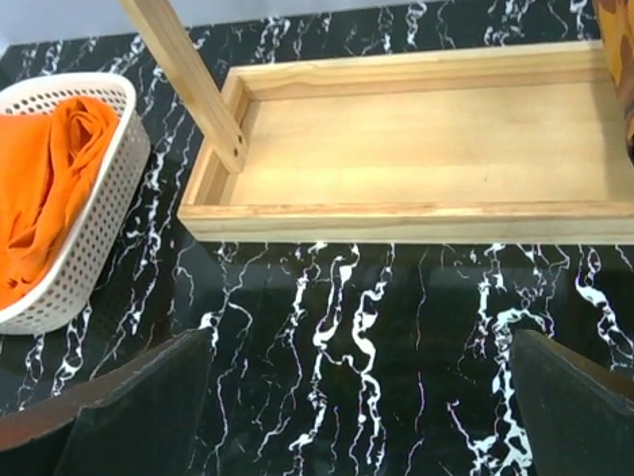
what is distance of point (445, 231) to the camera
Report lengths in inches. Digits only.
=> 21.0
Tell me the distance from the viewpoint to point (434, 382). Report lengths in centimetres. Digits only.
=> 47.2
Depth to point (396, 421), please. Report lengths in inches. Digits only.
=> 18.2
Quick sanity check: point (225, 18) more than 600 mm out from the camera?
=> yes
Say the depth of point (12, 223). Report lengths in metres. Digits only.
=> 0.670
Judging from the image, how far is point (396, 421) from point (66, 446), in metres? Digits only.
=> 0.420
